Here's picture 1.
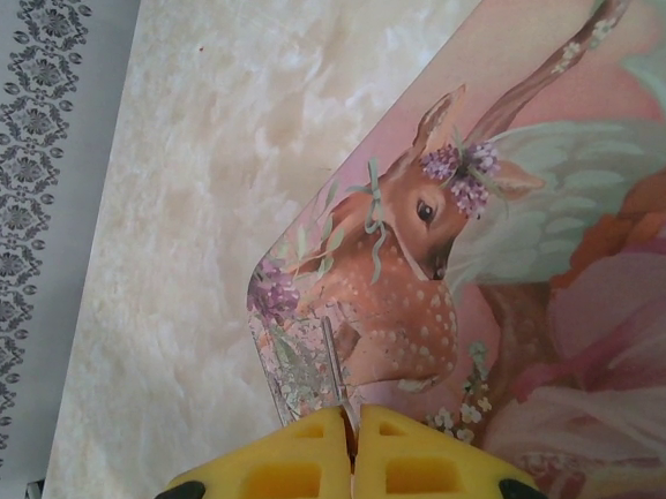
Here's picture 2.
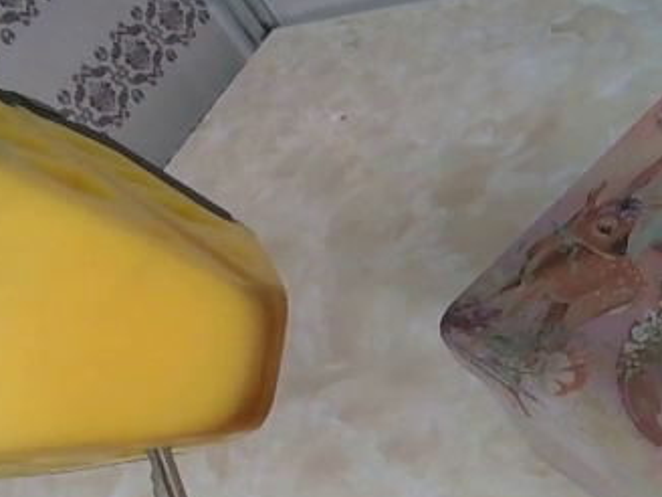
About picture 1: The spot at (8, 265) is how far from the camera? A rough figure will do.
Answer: 565 millimeters
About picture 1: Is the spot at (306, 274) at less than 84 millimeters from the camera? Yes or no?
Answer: no
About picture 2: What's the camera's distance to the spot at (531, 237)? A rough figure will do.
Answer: 317 millimeters
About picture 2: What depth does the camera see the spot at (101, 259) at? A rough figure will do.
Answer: 76 millimeters
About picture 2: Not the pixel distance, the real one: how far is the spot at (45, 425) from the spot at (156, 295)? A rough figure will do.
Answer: 17 millimeters
